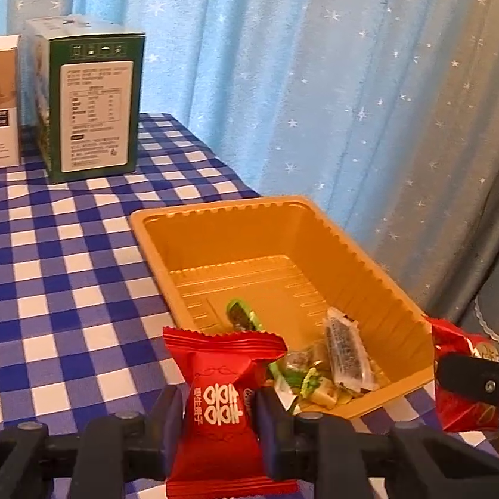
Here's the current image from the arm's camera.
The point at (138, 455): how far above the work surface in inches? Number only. 8.4
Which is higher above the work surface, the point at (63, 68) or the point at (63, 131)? point at (63, 68)
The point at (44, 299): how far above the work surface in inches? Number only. 0.0
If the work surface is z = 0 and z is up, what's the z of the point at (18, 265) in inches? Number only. 0.0
